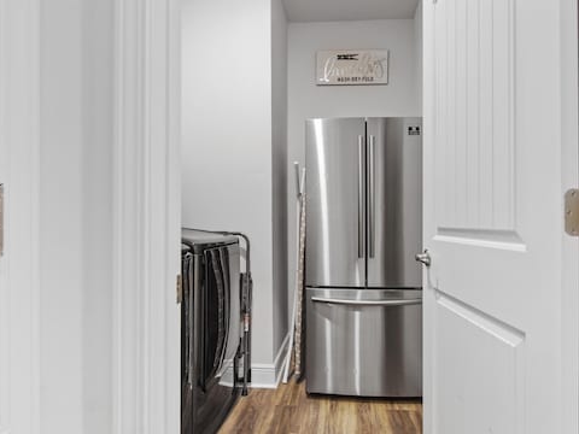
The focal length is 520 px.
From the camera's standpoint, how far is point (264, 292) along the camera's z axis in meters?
3.31

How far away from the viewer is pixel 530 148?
1.05m

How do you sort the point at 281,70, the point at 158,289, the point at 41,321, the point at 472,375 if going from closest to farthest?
the point at 41,321, the point at 158,289, the point at 472,375, the point at 281,70

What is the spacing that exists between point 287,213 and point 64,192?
3.25 metres

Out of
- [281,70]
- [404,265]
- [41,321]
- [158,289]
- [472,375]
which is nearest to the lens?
[41,321]

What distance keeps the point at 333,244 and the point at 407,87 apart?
1586mm

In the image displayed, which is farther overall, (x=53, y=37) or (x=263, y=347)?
(x=263, y=347)

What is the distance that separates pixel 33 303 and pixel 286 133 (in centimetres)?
349

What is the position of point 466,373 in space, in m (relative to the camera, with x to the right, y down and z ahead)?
(0.48, 0.43, 1.43)

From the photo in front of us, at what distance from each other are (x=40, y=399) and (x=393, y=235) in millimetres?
2660

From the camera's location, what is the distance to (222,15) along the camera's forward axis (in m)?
3.37

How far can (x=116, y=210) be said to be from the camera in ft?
2.90

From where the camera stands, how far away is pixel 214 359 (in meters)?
2.46

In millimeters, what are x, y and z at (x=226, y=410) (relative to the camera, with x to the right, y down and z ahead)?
(-336, 1028, 2782)

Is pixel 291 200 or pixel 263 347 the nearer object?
pixel 263 347

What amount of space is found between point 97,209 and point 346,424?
2.27m

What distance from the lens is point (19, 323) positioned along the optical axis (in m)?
0.71

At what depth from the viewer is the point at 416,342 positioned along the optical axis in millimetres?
3199

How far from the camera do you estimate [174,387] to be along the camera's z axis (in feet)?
3.34

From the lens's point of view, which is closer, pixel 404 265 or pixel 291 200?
pixel 404 265

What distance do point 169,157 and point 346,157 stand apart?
2.32 m

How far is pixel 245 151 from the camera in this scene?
131 inches

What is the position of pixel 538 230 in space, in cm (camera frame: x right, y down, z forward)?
(49, 3, 102)
